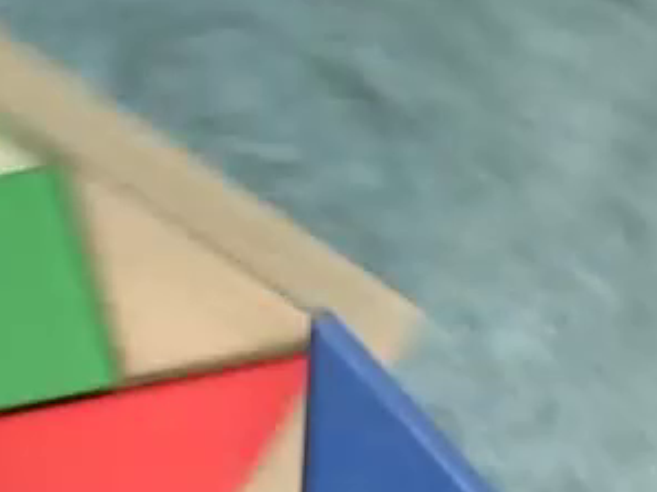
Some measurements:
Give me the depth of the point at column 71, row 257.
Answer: 0.162 meters
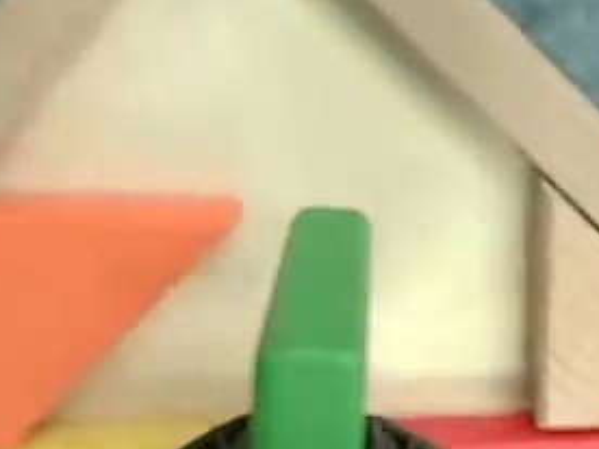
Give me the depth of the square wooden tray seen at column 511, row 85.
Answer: 0.119 meters
